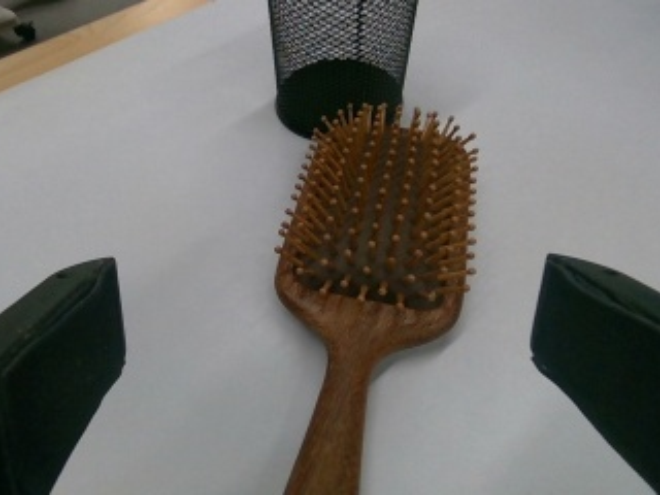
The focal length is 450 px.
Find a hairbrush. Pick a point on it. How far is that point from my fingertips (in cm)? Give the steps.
Where the fingertips would meet: pixel (319, 277), depth ≈ 11.4 cm
Hairbrush: pixel (380, 248), depth ≈ 19.1 cm
Ahead = object depth − fingertip depth = 19.1 − 11.4 = 7.7 cm
Right of the fingertips ≈ 3.3 cm
Down from the fingertips ≈ -0.7 cm
Distance = √(ahead² + right² + down²) = √(7.7² + 3.3² + (-0.7)²) = 8.4 cm
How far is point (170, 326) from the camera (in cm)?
20.6
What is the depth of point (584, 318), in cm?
7.8
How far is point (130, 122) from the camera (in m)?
0.300
